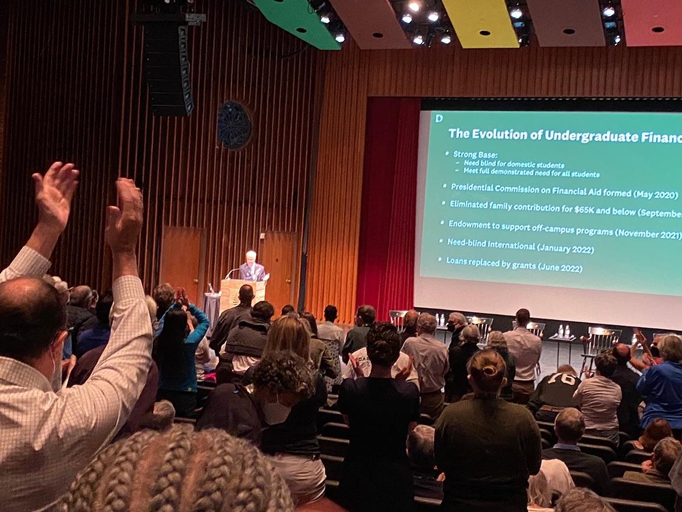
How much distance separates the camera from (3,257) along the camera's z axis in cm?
1234

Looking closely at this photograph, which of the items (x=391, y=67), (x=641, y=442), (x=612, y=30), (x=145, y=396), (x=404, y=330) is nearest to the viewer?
(x=145, y=396)

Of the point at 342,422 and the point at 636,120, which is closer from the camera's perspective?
the point at 342,422

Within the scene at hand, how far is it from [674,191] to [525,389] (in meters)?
5.58

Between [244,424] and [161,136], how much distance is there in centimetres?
970

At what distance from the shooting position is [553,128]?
11813mm

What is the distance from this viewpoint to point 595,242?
38.0 ft

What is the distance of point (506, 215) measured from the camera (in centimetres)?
1190

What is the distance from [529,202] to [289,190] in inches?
152

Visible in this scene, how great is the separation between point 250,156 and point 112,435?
11.6 metres

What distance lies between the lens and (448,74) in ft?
40.8

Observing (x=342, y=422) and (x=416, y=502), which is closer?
(x=416, y=502)

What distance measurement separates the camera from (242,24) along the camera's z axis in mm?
12662

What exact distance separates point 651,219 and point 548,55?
2861 millimetres

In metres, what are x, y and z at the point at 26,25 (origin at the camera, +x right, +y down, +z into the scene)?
(-4.83, -3.53, 12.15)

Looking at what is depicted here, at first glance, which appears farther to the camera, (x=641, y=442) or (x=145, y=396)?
(x=641, y=442)

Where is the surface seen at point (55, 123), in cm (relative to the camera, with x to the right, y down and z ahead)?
(-436, -202, 1206)

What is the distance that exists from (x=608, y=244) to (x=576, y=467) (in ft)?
26.4

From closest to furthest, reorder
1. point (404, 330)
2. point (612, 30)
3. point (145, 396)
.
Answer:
point (145, 396), point (404, 330), point (612, 30)

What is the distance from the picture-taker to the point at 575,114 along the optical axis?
11764 millimetres

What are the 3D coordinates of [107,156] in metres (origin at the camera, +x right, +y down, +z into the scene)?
(-3.51, -1.50, 11.91)

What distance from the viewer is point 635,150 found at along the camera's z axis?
37.3ft

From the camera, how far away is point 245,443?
0.87 metres
